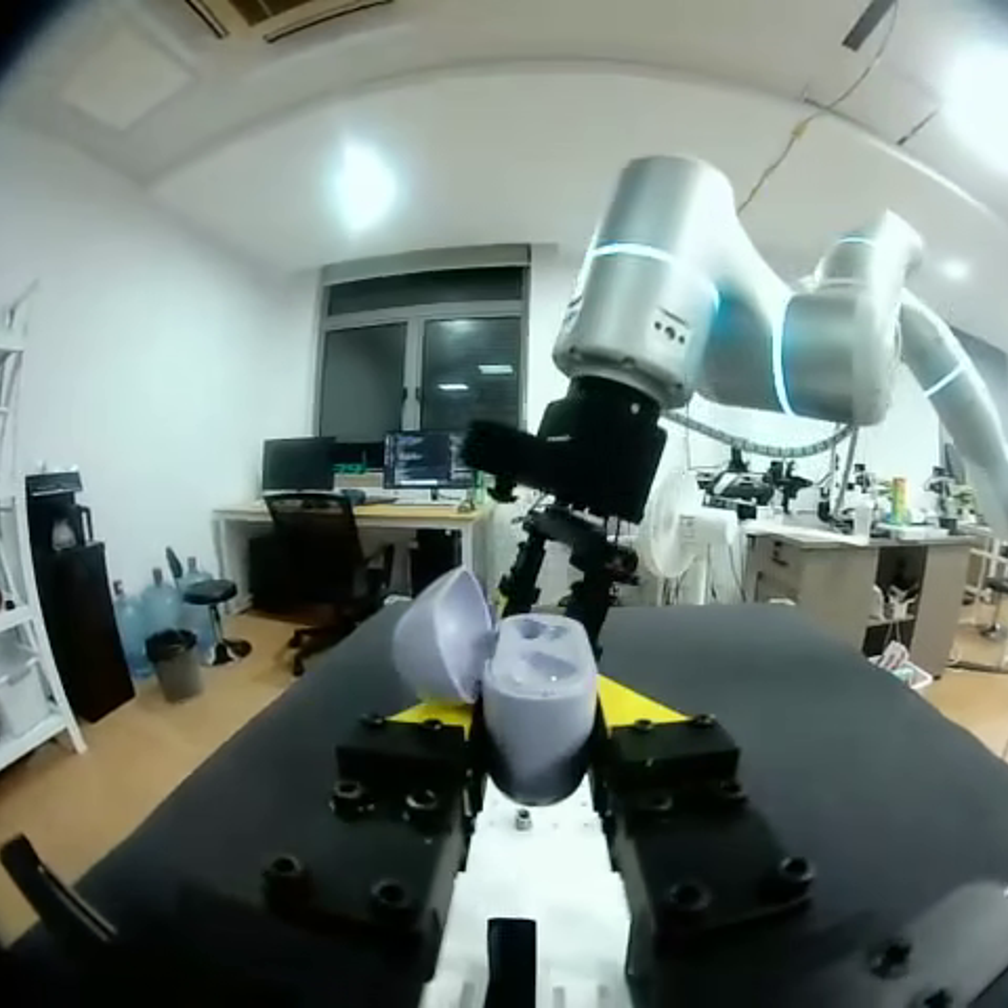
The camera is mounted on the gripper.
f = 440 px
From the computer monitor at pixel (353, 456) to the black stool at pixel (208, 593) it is 1571mm.
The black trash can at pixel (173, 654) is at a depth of 1318mm.
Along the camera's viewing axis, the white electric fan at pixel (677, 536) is 1202mm out.
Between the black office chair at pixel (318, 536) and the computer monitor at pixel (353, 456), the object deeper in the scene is the computer monitor.
